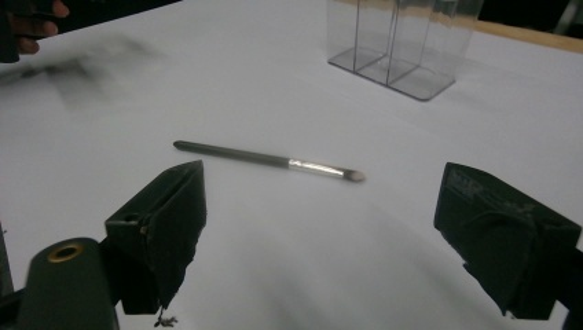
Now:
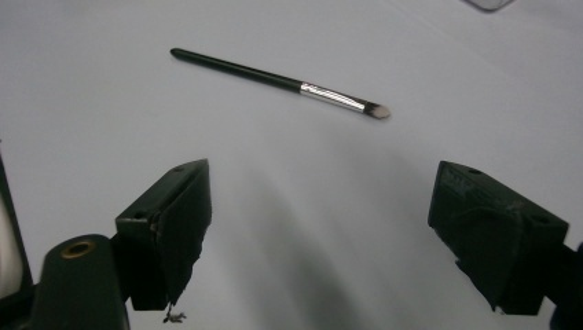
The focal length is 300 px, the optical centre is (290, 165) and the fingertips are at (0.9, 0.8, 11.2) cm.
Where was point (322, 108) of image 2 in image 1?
[307, 178]
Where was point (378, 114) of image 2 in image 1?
[356, 178]
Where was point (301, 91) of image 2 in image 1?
[289, 166]
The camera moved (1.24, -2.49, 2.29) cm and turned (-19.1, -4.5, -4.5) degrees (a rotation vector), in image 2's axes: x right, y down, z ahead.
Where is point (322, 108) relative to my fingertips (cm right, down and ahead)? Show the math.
Same point in image 1: (307, 178)
Lens distortion: small
With the camera's turn undone = (307, 178) rotated by (19.1, 4.5, 4.5) degrees = (335, 78)
Parallax in y = 78 − 108 = -30 px
Pixels from centre = 78 − 165 = -87 px
Depth = (focal length × move down − pixels from centre × move ahead) / parallax = (300 × (-2.49) − (-87) × 2.29) / (-30) = (-747 − (-199.23)) / (-30) = -547.77 / (-30) = 18.3 cm
Right of the camera = (x − centre x) × depth / focal length = (322 − 290) × 18.3 / 300 = 2.0 cm
Down from the camera = (y − centre y) × depth / focal length = (108 − 165) × 18.3 / 300 = -3.5 cm
Offset = (right, down, depth) − fingertips = (2.0, -3.5, 18.3) − (0.9, 0.8, 11.2) = (1.1, -4.3, 7.1) cm
Between the fingers? no
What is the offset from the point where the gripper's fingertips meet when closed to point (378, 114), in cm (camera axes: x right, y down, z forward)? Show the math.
Same point in image 1: (356, 178)
Lens distortion: small
With the camera's turn undone = (356, 178) rotated by (19.1, 4.5, 4.5) degrees = (387, 81)
Parallax in y = 81 − 114 = -33 px
Pixels from centre = 81 − 165 = -84 px
Depth = (focal length × move down − pixels from centre × move ahead) / parallax = (300 × (-2.49) − (-84) × 2.29) / (-33) = (-747 − (-192.36)) / (-33) = -554.64 / (-33) = 16.8 cm
Right of the camera = (x − centre x) × depth / focal length = (378 − 290) × 16.8 / 300 = 4.9 cm
Down from the camera = (y − centre y) × depth / focal length = (114 − 165) × 16.8 / 300 = -2.9 cm
Offset = (right, down, depth) − fingertips = (4.9, -2.9, 16.8) − (0.9, 0.8, 11.2) = (4.0, -3.7, 5.6) cm
Between the fingers? no
